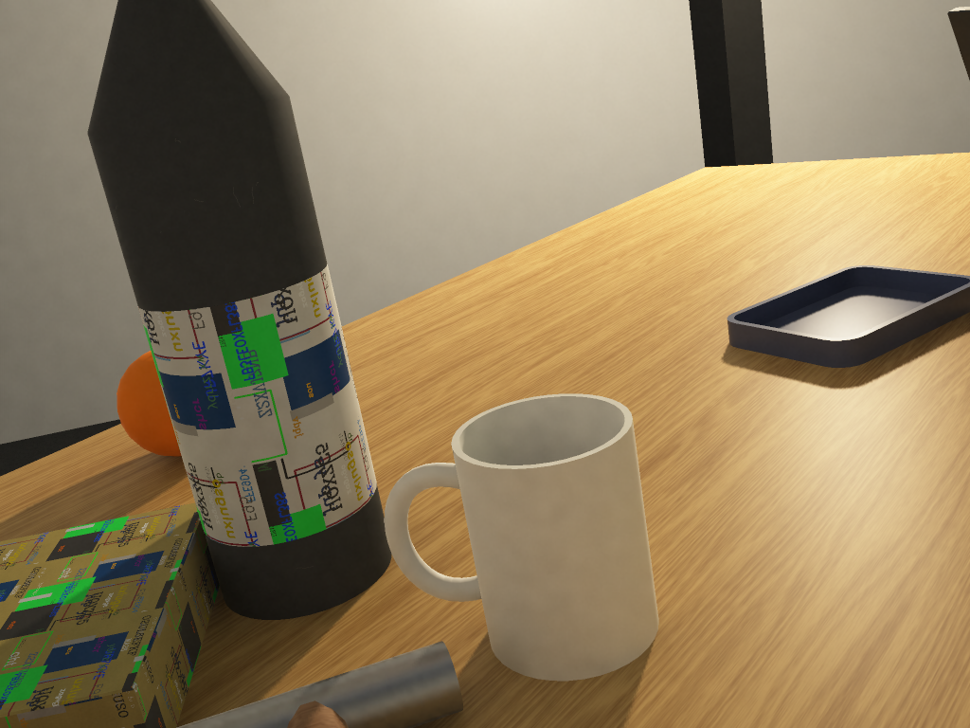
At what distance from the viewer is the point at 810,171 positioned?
1321mm

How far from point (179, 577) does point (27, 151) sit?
10.138 ft

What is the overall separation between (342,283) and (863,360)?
2.87 metres

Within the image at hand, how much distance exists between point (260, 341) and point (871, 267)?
54.6 centimetres

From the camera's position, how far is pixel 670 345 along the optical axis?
0.74 metres

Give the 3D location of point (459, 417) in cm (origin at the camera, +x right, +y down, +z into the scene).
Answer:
(-1.7, 3.7, 67.0)

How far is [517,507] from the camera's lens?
1.180 feet

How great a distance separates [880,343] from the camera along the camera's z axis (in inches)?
25.38

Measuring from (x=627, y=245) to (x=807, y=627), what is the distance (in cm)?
73.2

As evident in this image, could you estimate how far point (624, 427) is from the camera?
37.3 centimetres

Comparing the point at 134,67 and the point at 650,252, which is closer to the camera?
the point at 134,67

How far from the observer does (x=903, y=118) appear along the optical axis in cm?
353.2

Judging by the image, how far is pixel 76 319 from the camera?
10.792 feet

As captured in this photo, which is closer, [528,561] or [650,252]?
[528,561]

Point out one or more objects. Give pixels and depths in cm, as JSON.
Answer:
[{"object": "mug", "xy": [546, 534], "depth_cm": 36.1}]

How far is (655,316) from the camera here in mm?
816

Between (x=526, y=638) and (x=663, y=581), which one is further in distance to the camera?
(x=663, y=581)

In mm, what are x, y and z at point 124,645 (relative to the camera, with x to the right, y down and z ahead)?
(-144, 112, 385)
